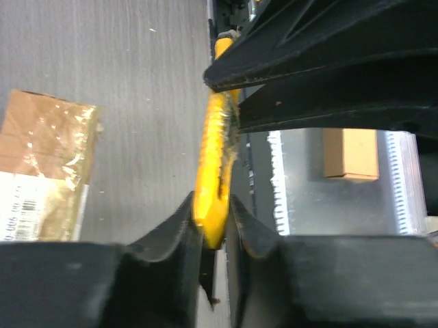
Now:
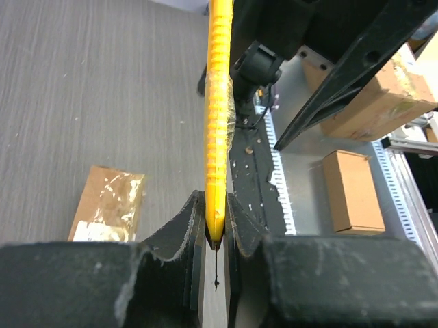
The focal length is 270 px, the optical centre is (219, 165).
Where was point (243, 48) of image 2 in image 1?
out of view
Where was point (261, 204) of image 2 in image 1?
[248, 144]
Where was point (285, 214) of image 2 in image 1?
[273, 156]
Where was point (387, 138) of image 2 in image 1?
hidden
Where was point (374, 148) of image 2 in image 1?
hidden
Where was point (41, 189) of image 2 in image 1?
out of view
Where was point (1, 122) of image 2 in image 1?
out of view
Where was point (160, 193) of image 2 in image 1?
[122, 127]
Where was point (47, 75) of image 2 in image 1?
out of view
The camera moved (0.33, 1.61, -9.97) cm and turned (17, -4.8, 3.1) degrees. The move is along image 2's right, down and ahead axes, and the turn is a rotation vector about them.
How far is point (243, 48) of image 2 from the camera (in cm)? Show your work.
Same point in image 1: out of view, so can't triangulate
Estimated depth ~ 21.9 cm
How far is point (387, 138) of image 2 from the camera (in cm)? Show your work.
Same point in image 1: hidden, so can't triangulate
Estimated depth ~ 77.3 cm
